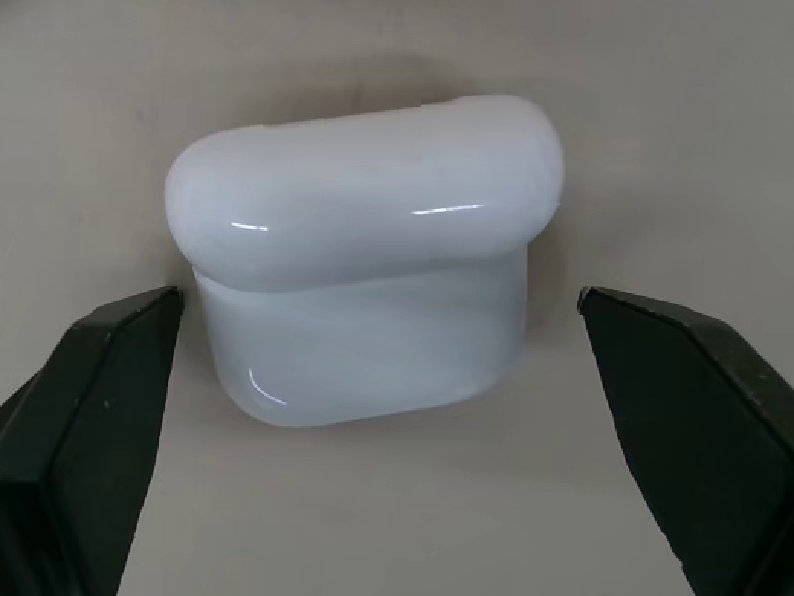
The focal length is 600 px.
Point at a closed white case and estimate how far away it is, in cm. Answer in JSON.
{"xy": [365, 254], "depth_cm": 8.0}
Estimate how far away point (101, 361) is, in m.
0.070
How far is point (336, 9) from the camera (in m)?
0.091
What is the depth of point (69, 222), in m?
0.101
